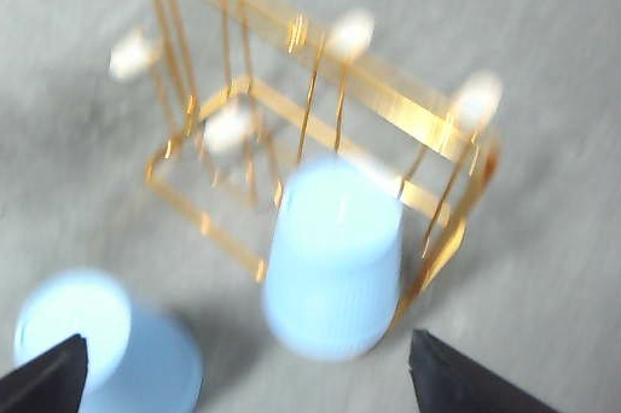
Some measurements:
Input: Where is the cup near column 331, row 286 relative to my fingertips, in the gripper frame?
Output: right 38 mm, down 48 mm, forward 120 mm
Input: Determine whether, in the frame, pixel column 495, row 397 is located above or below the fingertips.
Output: below
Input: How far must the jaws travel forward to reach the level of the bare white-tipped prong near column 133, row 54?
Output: 215 mm
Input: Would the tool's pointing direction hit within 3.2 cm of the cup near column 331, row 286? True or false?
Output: false
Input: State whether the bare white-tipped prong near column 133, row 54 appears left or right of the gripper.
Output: left
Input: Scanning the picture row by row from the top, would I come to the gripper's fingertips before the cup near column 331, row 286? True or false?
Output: false
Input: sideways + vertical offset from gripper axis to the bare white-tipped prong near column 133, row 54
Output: left 65 mm, up 47 mm
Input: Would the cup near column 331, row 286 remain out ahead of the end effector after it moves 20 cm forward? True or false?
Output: false
